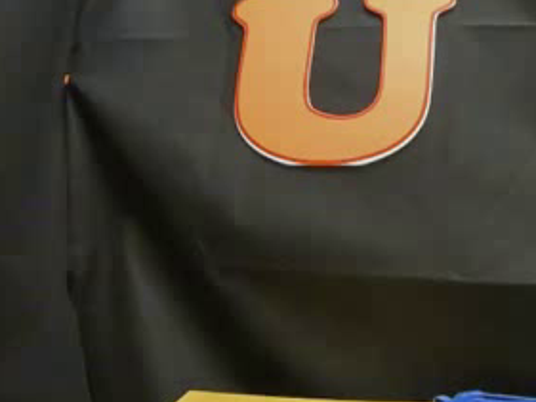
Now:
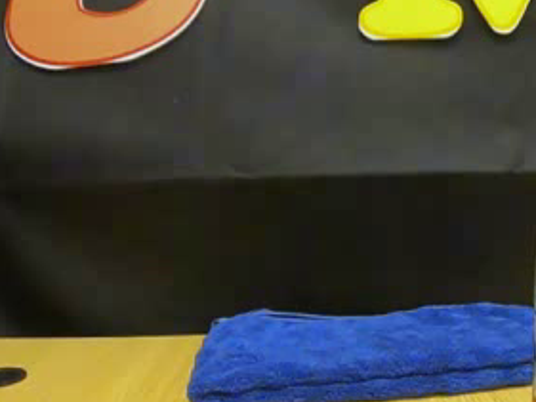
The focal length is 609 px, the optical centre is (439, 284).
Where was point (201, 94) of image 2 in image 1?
[428, 202]
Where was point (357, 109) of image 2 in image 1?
out of view
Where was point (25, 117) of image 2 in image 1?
[262, 205]
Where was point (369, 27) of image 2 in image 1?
out of view
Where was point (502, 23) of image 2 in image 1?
out of view
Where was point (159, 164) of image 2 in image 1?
[390, 261]
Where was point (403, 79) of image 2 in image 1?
out of view
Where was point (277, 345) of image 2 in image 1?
out of view
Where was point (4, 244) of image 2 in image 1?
[236, 314]
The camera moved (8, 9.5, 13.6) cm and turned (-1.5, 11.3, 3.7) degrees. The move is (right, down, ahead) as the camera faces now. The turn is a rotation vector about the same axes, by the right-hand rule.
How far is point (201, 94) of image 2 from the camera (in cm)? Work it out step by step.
Same point in image 1: (428, 202)
Lens distortion: too large to triangulate
Depth by eye ~ 55.4 cm
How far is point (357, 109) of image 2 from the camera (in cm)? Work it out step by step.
Same point in image 1: out of view, so can't triangulate
Depth by eye ~ 57.1 cm
